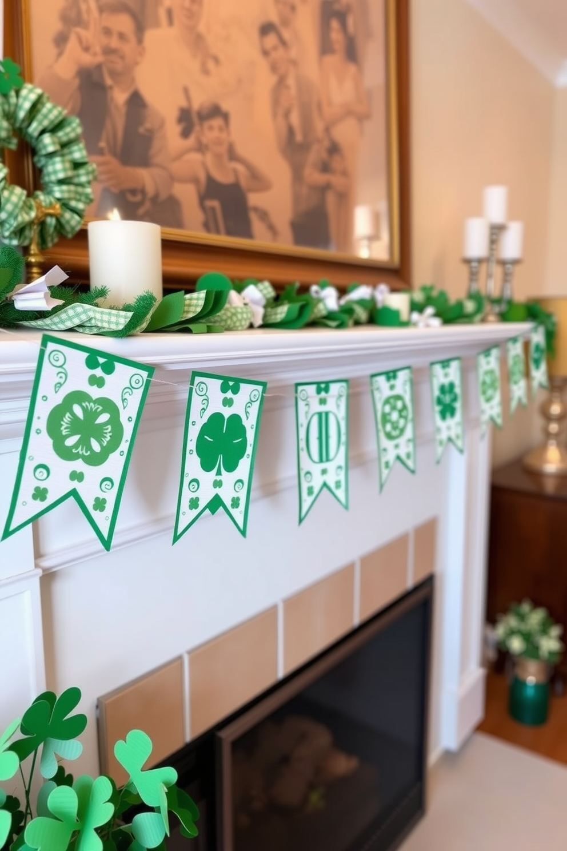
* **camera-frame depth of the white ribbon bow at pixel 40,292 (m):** 0.943
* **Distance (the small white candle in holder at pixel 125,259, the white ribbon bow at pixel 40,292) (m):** 0.122
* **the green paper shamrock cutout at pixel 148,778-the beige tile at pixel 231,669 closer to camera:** green paper shamrock cutout
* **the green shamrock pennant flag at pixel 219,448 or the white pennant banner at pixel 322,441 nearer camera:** green shamrock pennant flag
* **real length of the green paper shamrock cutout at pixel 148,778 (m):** 0.106
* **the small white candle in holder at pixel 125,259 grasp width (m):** 0.080
